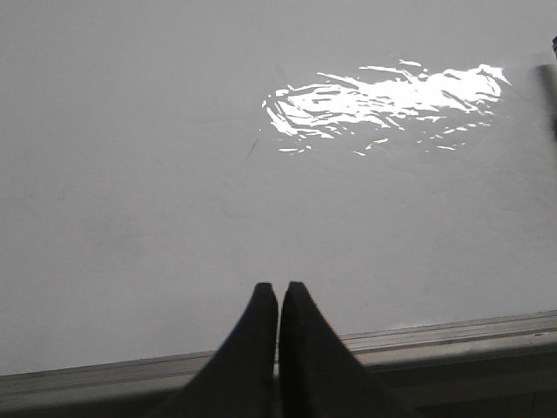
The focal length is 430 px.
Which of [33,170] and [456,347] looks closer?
[456,347]

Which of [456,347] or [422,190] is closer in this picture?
[456,347]

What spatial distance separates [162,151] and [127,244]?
0.207 feet

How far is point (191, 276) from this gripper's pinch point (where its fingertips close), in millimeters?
148

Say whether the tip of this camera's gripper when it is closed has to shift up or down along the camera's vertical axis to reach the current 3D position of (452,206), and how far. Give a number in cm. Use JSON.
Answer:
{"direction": "up", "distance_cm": 2.4}

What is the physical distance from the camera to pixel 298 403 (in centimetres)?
6.7

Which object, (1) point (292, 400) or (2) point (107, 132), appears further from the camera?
(2) point (107, 132)

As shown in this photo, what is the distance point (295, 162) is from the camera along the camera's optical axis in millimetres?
278

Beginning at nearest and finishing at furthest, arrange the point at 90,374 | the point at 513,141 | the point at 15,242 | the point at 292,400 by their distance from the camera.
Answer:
the point at 292,400
the point at 90,374
the point at 15,242
the point at 513,141

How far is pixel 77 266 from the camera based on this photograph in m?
0.256

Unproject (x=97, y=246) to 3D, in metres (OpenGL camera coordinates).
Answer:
(-0.110, -0.033, -0.260)

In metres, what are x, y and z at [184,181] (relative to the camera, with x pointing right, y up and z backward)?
(-0.060, 0.006, -0.274)

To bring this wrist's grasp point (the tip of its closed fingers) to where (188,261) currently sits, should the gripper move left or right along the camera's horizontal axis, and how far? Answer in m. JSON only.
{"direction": "left", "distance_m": 0.054}

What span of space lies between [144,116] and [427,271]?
0.207 m

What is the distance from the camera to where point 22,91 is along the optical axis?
0.295m

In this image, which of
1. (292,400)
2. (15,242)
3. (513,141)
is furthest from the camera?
(513,141)

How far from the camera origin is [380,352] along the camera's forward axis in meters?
0.241

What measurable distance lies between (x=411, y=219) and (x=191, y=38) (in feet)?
0.642

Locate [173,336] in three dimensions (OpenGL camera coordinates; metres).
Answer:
(-0.059, -0.082, -0.243)

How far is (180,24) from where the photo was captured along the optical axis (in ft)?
1.022

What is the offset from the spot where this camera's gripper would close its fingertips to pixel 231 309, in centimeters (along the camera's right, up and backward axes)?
(-2.7, -3.5, -13.2)

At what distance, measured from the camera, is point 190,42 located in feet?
1.006

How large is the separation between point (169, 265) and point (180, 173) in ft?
0.192

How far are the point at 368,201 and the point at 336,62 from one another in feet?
0.340

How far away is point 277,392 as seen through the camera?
117mm

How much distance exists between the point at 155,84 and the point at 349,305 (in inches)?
7.64

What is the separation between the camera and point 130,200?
27.0cm
